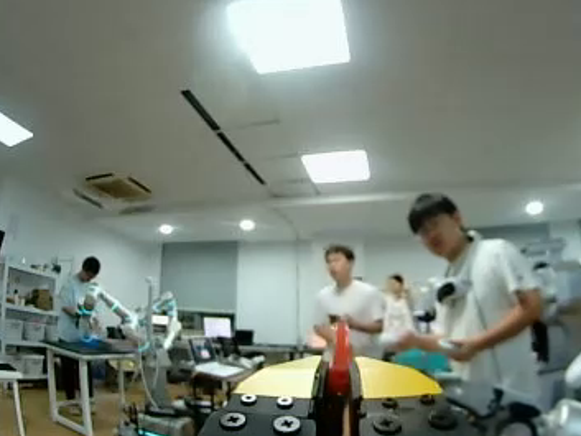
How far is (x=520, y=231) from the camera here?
4691 mm

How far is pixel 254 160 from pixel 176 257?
3.547 m

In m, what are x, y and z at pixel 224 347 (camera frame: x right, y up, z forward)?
(-1.009, -1.896, 4.834)

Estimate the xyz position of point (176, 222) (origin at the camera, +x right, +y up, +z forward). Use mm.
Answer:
(-1694, -79, 5003)

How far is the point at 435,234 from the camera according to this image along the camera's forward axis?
4.092 ft

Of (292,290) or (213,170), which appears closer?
(213,170)

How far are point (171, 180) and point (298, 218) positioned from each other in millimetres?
1818

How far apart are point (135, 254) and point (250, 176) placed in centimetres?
328.0

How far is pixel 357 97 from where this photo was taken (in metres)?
2.389

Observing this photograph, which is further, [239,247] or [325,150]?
[239,247]

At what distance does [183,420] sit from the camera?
7.410 feet

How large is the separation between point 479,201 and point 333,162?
215.4cm

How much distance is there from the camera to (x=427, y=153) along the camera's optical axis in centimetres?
314.3

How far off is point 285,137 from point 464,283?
7.126ft

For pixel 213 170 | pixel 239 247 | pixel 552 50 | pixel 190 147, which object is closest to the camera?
pixel 552 50

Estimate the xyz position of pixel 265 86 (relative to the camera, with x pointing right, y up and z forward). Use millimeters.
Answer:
(-190, 906, 2298)

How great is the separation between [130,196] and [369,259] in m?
3.538

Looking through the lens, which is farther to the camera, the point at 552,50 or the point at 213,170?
the point at 213,170

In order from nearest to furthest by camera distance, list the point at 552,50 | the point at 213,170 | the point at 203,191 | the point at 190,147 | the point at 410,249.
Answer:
the point at 552,50, the point at 190,147, the point at 213,170, the point at 203,191, the point at 410,249

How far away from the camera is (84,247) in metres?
4.737

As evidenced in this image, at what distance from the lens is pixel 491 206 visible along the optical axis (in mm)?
4188

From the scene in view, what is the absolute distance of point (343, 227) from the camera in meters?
5.158

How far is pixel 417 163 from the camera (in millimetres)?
3350
